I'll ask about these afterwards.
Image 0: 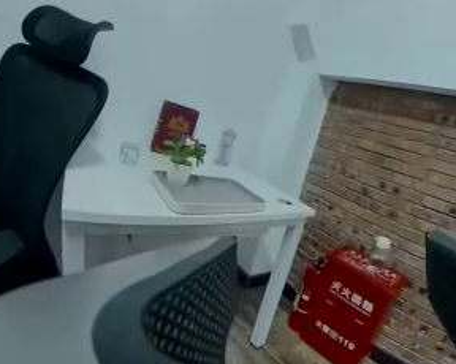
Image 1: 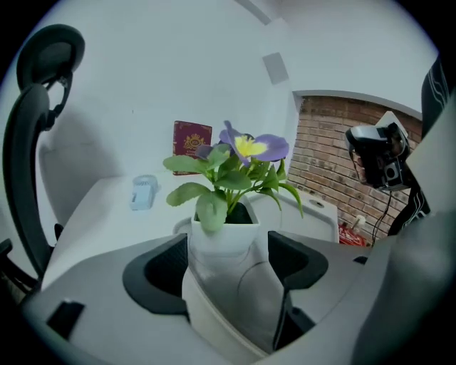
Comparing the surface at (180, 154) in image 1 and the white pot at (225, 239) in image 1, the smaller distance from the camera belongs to the white pot at (225, 239) in image 1.
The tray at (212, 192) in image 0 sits 778 millimeters from the camera.
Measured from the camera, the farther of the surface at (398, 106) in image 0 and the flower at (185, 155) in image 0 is the surface at (398, 106) in image 0.
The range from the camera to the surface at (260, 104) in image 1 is 623 millimeters.
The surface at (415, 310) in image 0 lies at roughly 837 millimeters from the camera.
